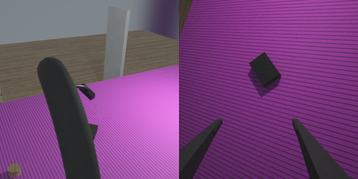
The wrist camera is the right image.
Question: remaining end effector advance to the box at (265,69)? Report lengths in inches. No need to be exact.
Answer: Approx. 9 inches

